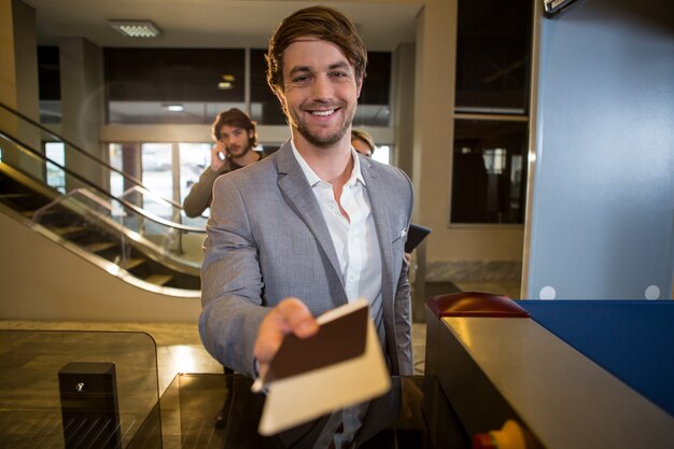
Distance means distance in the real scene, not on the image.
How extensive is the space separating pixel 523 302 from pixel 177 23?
7492 millimetres

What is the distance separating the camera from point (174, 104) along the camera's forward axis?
28.6ft

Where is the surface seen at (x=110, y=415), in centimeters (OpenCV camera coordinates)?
(-72, 60, 147)

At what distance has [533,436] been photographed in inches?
24.3

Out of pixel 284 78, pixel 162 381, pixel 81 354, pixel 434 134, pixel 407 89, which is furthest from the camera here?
pixel 407 89

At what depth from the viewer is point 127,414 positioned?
1.50m

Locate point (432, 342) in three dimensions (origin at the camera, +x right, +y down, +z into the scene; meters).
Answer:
(0.24, 0.30, 1.17)

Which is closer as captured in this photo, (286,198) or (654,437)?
(654,437)

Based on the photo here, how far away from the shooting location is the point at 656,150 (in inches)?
79.4

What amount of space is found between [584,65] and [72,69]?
8.65m

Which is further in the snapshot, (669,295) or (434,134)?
(434,134)

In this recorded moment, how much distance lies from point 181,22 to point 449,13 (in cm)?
405

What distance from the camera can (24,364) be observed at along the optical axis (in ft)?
6.63

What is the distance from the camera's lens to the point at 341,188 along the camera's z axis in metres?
1.36

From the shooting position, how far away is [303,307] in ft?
2.07

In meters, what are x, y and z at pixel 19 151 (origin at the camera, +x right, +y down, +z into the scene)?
(-3.67, -0.85, 5.37)

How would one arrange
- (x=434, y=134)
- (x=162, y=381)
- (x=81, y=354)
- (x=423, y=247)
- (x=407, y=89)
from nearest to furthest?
1. (x=81, y=354)
2. (x=162, y=381)
3. (x=423, y=247)
4. (x=434, y=134)
5. (x=407, y=89)

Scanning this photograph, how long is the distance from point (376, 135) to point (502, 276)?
3213mm

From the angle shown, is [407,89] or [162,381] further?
[407,89]

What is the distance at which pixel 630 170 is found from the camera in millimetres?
2010

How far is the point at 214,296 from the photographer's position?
105 centimetres

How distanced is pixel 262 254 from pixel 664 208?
6.02 ft

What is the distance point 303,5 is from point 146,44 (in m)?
3.57
